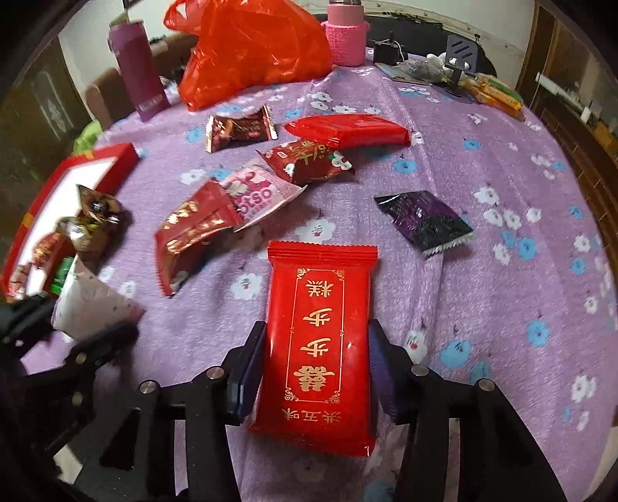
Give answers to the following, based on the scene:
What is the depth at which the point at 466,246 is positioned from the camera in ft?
0.480

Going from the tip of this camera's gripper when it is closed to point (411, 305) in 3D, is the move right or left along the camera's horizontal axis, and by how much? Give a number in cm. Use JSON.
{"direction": "right", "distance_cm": 5.5}

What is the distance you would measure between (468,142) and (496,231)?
0.129 meters

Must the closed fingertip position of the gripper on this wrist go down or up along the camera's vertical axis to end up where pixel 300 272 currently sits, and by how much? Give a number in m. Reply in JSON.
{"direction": "up", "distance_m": 0.033}

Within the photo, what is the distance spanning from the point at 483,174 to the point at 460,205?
65 mm

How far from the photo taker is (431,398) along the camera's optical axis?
0.204ft

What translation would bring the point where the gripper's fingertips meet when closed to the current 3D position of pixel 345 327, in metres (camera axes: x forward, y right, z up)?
(-0.011, 0.014, 0.005)

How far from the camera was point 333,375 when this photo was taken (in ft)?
0.353

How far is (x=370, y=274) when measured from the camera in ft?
0.465

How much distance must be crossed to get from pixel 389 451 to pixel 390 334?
0.222 feet

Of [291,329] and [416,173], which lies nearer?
[291,329]

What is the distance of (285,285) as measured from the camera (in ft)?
0.418

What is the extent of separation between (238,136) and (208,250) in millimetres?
129

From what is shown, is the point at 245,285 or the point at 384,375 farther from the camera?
the point at 245,285

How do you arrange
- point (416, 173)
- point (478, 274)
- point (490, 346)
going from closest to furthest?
point (490, 346) < point (478, 274) < point (416, 173)

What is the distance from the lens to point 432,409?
2.27 inches

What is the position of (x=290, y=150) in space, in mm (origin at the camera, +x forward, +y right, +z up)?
(164, -19, 88)

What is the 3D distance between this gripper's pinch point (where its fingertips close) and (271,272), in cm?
4.2

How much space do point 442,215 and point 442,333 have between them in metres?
0.074

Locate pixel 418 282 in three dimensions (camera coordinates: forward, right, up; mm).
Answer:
(137, 63, -10)

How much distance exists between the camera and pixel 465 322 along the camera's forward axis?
0.122 meters

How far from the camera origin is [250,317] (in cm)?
13.2

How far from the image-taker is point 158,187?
194 millimetres

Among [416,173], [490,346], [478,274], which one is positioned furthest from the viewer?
[416,173]

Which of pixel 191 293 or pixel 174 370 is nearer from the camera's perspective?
pixel 174 370

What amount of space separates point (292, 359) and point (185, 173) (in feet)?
0.662

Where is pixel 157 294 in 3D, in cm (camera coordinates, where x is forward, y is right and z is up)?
(14.0, -11.2, -2.0)
